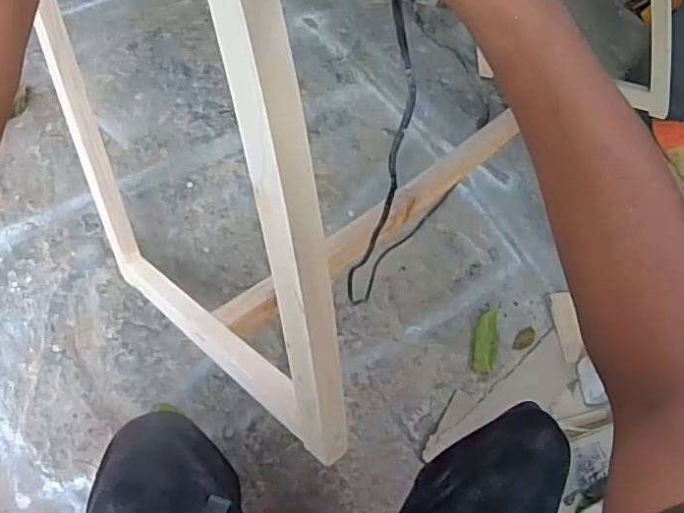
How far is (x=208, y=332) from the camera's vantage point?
32.88 inches

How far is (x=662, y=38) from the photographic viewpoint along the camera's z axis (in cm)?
116.2

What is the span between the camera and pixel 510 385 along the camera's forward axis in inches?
45.09

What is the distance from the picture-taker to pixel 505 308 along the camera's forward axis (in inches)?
48.20

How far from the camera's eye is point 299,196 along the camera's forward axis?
0.49 m

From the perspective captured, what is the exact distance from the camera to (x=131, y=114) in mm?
1231

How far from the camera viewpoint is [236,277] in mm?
1102

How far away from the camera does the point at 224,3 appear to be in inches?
15.59

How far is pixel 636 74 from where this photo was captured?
1.94 meters

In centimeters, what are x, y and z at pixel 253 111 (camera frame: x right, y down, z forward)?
(-6.5, -10.9, 44.3)
